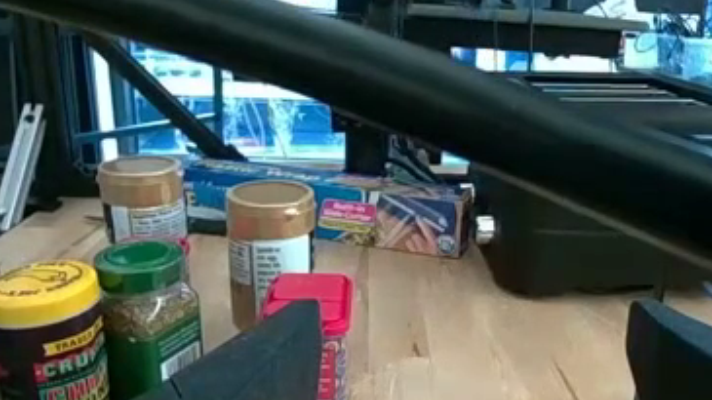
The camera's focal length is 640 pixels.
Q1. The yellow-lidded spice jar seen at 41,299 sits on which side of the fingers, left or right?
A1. left

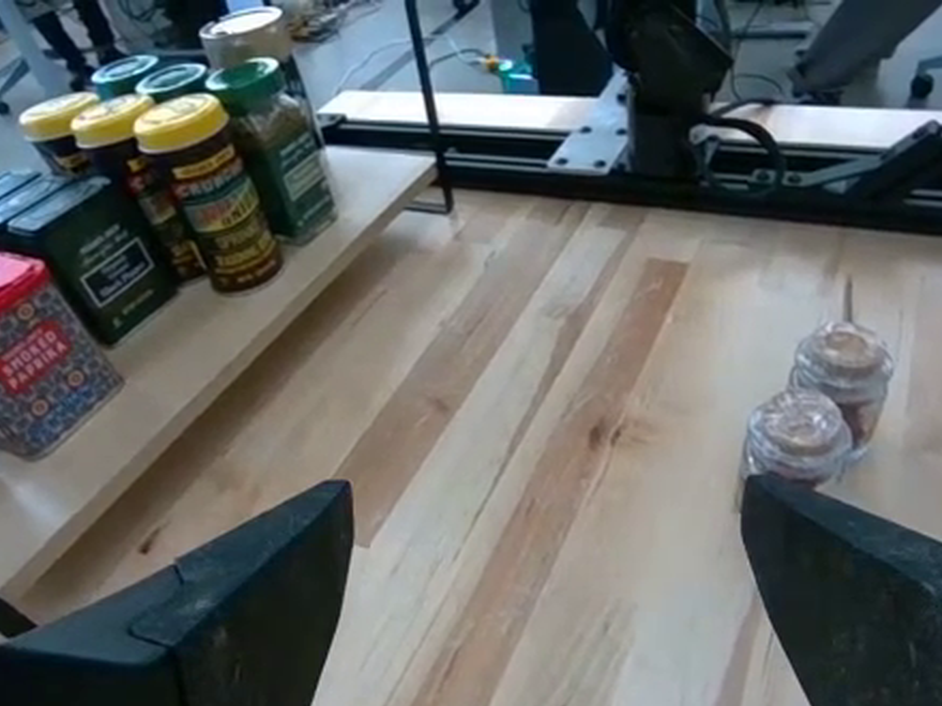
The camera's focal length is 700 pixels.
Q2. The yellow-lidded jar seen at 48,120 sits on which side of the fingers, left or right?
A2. left

